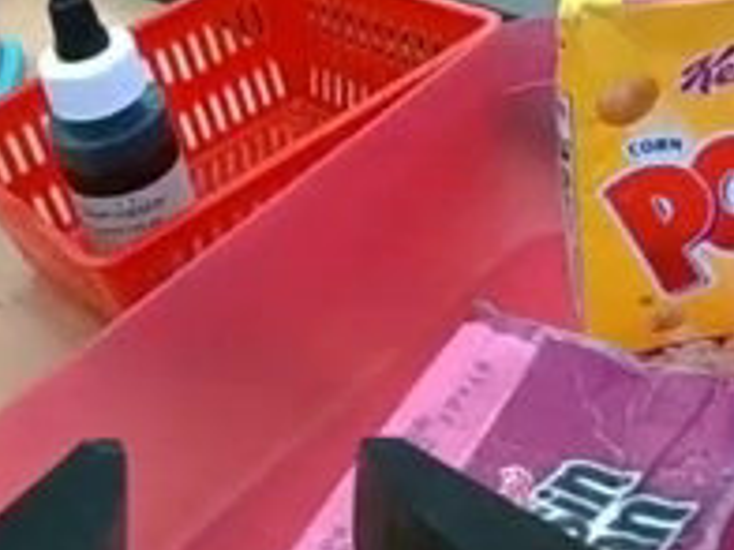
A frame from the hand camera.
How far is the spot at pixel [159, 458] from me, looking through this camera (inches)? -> 12.2 in.
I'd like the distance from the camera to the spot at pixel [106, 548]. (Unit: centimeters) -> 8.1 cm.
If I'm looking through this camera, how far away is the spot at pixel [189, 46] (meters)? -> 0.432 m.
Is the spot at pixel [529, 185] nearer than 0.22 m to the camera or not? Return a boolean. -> False
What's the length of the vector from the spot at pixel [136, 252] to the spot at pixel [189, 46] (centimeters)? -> 13.5 cm.
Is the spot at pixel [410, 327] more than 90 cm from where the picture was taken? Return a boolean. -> False
